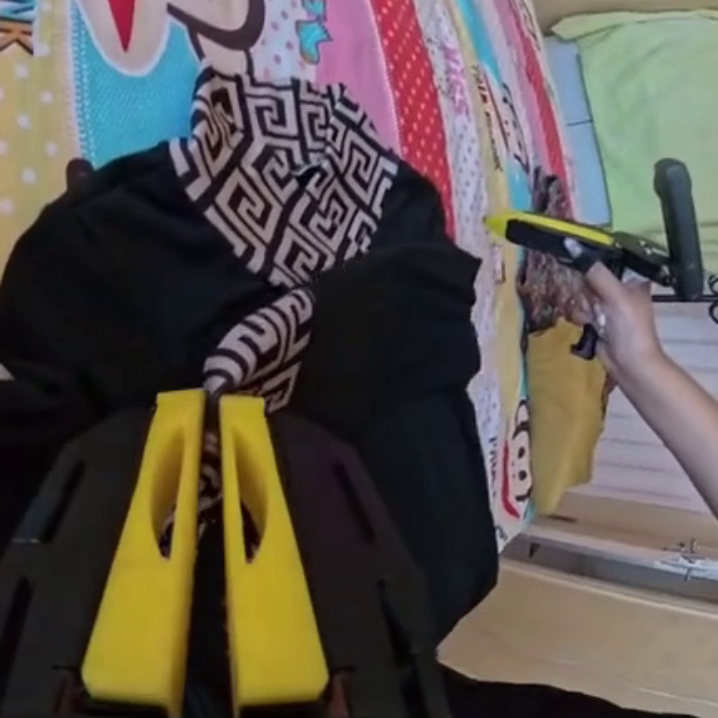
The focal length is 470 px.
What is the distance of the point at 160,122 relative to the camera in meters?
0.236

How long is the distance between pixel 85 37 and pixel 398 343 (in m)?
0.307

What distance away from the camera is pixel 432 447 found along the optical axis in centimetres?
45.5

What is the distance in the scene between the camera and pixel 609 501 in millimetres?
2467

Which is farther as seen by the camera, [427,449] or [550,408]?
[550,408]

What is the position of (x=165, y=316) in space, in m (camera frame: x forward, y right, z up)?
(0.225, -0.098, 0.023)

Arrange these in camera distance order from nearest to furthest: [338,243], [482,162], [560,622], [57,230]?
1. [57,230]
2. [338,243]
3. [482,162]
4. [560,622]

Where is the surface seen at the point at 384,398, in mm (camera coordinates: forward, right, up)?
(380, 21, -31)

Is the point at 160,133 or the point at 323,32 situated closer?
the point at 160,133

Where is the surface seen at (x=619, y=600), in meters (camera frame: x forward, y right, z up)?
(1.585, 1.078, -0.875)

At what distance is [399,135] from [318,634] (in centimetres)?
46.4

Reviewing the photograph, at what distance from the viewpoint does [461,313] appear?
1.533 ft

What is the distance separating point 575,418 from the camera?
0.796 metres

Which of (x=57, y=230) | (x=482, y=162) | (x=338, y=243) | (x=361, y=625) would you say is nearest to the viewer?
(x=361, y=625)

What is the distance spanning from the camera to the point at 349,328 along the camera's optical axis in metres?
0.339

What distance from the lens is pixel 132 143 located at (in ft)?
0.726

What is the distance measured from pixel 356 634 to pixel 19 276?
7.57 inches

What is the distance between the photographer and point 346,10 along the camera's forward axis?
39.7 cm

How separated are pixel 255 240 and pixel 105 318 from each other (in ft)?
0.381

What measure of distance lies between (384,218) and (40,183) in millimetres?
282

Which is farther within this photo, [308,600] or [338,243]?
[338,243]

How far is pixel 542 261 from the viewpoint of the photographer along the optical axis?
30.33 inches

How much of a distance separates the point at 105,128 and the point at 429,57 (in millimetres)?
452
